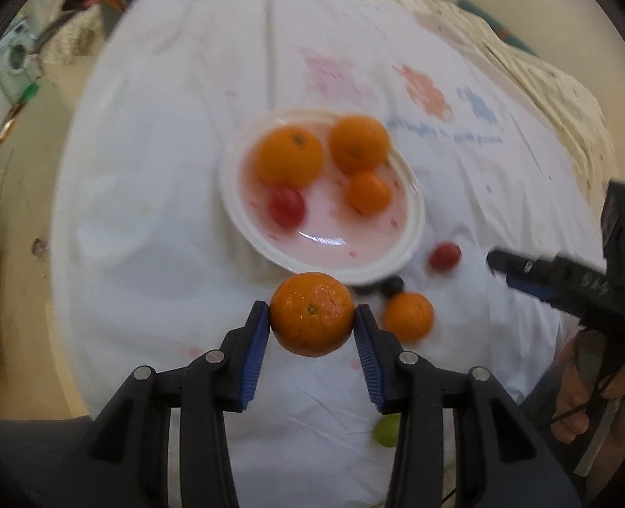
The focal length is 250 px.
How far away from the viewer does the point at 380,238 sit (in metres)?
0.24

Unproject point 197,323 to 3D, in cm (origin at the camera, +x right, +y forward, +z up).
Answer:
(-8.6, 16.9, -5.3)

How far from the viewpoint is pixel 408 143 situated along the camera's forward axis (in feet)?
0.93

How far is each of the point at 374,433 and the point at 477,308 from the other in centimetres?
16.7

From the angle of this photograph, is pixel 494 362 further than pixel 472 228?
No

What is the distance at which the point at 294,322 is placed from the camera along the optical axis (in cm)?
10.7

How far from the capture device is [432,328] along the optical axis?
0.21m

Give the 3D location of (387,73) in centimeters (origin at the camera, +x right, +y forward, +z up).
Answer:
(12.7, 32.7, 30.3)

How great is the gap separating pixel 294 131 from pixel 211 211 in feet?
0.32

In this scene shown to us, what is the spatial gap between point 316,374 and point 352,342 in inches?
1.55

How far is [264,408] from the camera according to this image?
0.16 meters

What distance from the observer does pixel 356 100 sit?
0.966ft

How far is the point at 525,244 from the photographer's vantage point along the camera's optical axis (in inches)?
11.05

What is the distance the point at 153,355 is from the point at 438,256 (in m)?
0.27

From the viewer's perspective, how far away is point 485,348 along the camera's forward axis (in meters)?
0.21

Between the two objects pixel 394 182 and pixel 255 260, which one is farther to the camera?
pixel 394 182

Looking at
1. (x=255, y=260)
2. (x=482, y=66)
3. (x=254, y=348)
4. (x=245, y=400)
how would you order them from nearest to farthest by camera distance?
(x=245, y=400) → (x=254, y=348) → (x=255, y=260) → (x=482, y=66)

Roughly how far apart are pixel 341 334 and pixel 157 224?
0.546ft

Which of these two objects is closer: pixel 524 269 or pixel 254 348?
pixel 254 348

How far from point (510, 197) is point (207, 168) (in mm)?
421

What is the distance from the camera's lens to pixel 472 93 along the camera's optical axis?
1.256 feet

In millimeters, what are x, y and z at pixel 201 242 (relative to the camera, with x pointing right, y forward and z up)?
(-89, 189, 9)

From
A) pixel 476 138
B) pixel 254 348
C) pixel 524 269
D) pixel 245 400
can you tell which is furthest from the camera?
pixel 476 138
